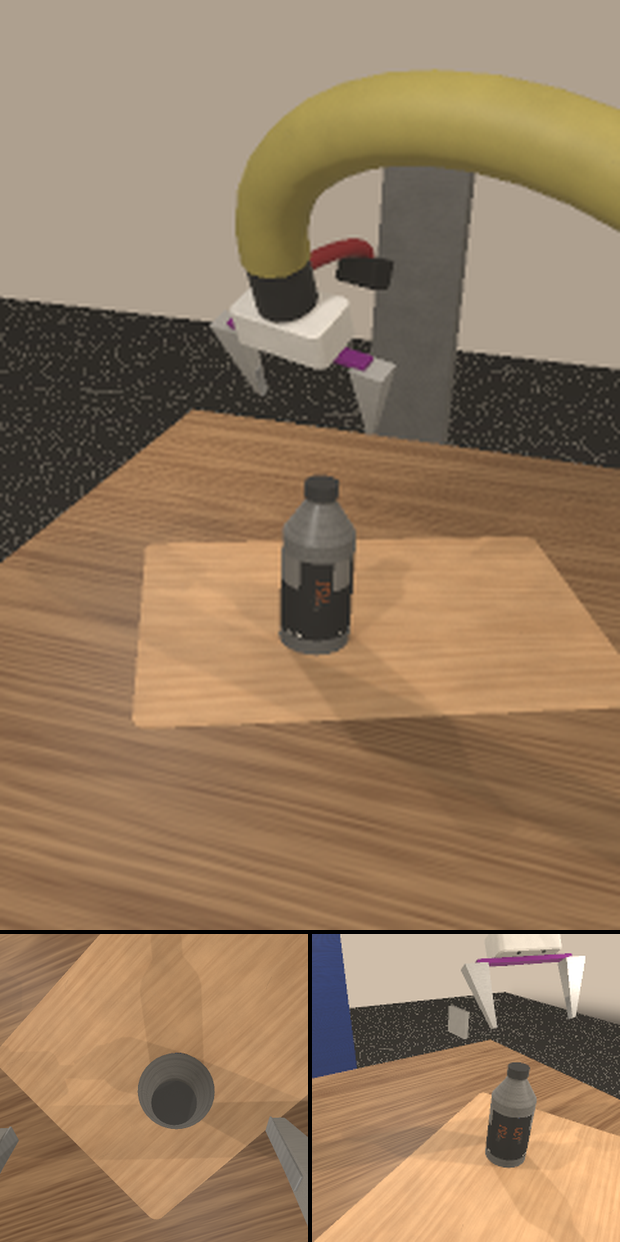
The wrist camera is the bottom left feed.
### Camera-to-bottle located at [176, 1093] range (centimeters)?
About 16.5 cm

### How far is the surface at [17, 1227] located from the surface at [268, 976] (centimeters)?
About 47.6 cm

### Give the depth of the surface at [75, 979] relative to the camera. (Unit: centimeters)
About 31.5 cm

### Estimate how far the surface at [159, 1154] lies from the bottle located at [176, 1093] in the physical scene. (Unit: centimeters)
About 19.0 cm

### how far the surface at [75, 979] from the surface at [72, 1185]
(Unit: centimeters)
About 27.1 cm

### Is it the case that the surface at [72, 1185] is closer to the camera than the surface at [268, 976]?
No

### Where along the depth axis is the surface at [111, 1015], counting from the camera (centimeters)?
About 31.7 cm

